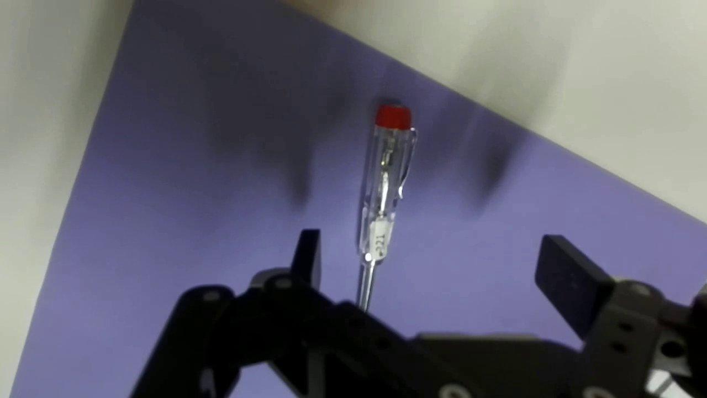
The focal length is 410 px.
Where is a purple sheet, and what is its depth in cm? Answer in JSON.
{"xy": [222, 167], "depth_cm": 18.2}
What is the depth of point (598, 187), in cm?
21.2
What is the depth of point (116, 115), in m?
0.169
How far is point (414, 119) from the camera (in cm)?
18.8
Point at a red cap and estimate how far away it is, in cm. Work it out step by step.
Location: (394, 118)
Opposite edges: (377, 115), (411, 118)
Size in the image = √((411 − 377)² + (118 − 115)²) = 34 px
Actual size ≈ 1.4 cm
Depth = focal length × actual size ÷ size in the image = 410 × 1.4 ÷ 34 = 16.9 cm
